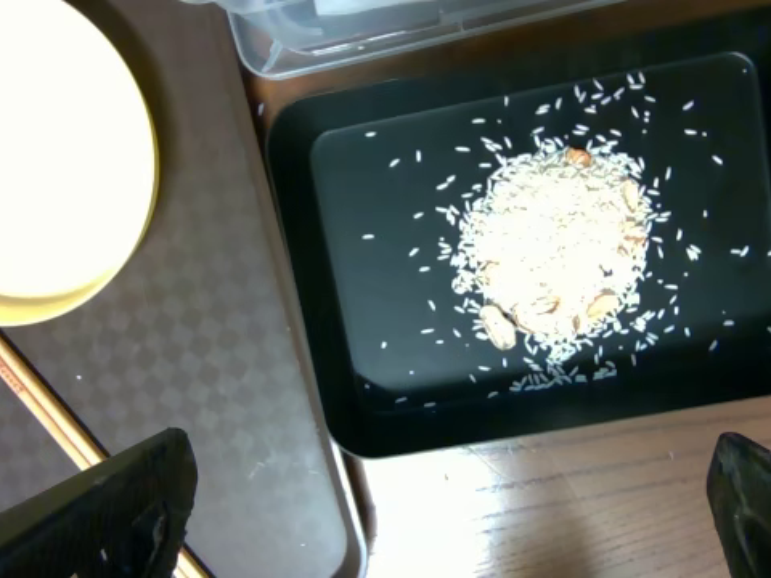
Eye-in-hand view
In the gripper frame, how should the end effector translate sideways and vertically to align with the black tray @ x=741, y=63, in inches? Right by 6.2 inches, up by 2.6 inches.
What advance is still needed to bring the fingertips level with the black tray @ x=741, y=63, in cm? 23.1 centimetres.
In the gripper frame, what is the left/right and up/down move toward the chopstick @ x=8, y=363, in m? Left by 0.265 metres, down by 0.101 metres.
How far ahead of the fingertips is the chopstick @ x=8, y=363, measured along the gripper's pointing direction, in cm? 19.0 centimetres.
